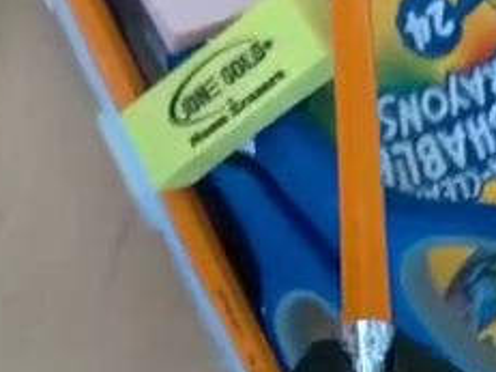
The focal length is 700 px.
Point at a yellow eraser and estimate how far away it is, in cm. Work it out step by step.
Position in the image: (258, 69)
Edges: (207, 46), (268, 126)
Size in pixels = √((268 - 207)² + (126 - 46)²) = 101 px
Physical size ≈ 2.0 cm
Distance = focal length × physical size / size in pixels = 700 × 2.0 / 101 = 13.9 cm
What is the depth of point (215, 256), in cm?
14.8
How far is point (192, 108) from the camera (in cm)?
13.7
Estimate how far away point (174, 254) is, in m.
0.16
